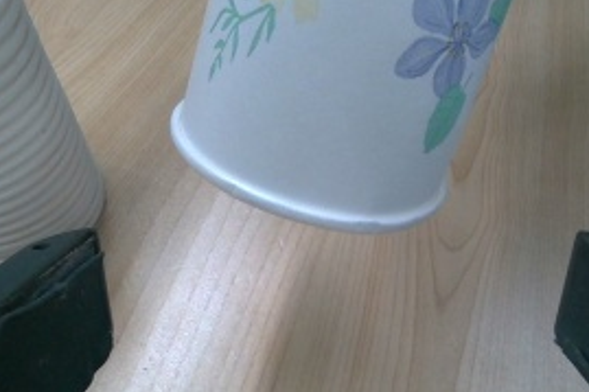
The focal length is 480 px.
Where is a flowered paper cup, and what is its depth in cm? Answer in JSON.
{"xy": [322, 112], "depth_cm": 8.9}
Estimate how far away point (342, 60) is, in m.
0.084
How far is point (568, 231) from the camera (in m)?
0.228
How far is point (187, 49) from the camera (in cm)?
28.0
